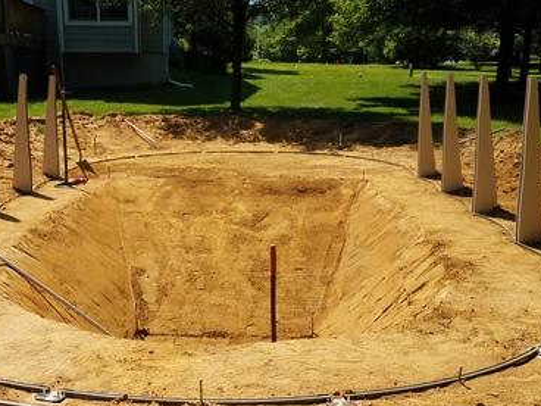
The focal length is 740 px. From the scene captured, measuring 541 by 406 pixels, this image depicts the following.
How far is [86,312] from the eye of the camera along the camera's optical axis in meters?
9.20

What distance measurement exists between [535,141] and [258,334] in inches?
185

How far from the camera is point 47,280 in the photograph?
29.3 ft

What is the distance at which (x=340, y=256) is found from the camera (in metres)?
11.8

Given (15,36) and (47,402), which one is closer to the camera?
(47,402)

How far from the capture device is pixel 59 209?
1096 centimetres

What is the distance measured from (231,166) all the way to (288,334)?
14.6 ft

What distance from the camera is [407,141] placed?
1610cm

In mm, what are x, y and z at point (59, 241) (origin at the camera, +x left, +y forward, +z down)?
(2950, 10100, 543)

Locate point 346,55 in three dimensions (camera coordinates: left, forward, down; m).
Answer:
(-6.89, 69.25, -13.53)

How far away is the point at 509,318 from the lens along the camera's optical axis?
7.00 metres

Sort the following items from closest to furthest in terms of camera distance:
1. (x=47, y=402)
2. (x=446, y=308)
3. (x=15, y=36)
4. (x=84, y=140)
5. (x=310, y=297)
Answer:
(x=47, y=402) → (x=446, y=308) → (x=310, y=297) → (x=84, y=140) → (x=15, y=36)

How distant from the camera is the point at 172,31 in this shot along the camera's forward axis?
2957 centimetres

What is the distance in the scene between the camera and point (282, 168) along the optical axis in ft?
47.3

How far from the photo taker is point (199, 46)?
34.7 m

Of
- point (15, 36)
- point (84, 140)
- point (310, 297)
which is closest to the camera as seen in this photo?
point (310, 297)

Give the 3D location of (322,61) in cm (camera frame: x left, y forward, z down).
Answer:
(-465, 6785, -1277)

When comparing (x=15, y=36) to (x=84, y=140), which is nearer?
(x=84, y=140)

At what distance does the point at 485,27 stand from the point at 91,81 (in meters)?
12.8

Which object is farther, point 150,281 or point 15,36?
point 15,36

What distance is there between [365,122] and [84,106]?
7.24 m

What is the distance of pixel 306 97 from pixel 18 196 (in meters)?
13.4

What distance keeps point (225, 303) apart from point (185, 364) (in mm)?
5401
